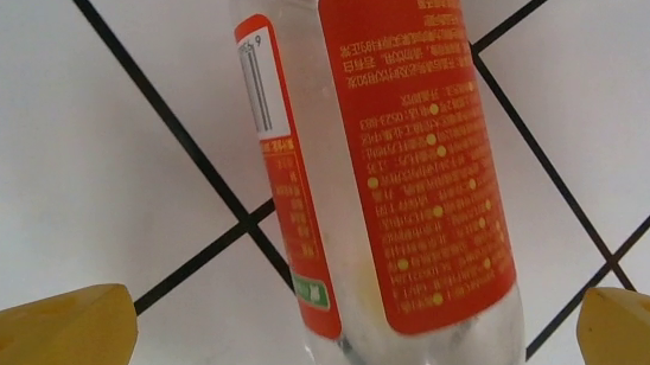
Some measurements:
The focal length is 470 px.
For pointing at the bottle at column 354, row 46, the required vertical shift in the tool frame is up.
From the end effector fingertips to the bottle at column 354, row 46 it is 53 millimetres.
